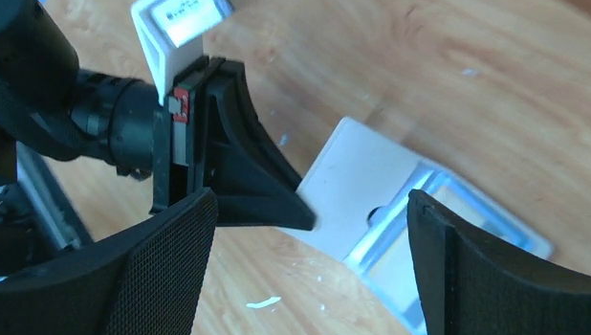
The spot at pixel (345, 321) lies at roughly 30.7cm from the camera.
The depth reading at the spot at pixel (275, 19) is 38.4cm.
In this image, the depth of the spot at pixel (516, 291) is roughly 6.2cm.
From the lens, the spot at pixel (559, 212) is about 24.3cm away.
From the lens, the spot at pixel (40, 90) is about 22.2cm away.
